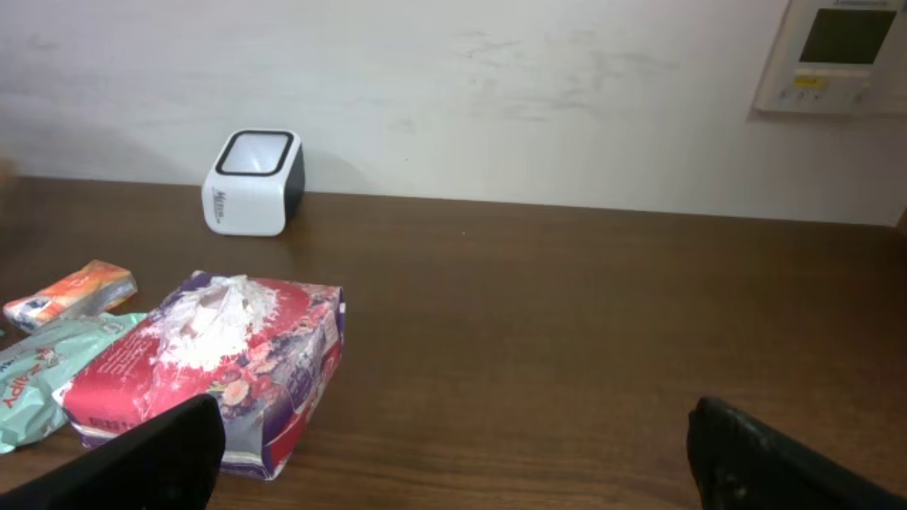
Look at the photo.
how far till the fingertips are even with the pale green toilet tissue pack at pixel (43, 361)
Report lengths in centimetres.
16.0 centimetres
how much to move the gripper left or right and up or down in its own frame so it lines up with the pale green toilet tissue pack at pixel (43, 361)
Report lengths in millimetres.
left: 258 millimetres; down: 111 millimetres
